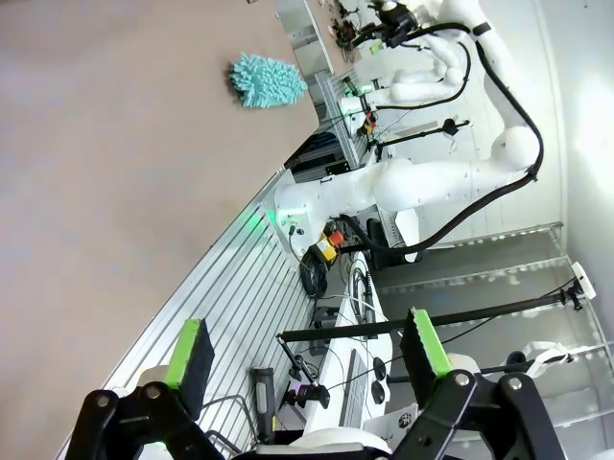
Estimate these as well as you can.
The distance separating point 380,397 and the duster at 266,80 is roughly 1.112 m.
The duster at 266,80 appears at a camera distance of 0.651 m.
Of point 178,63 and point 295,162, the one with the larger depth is point 295,162.
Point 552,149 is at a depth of 2.606 m.
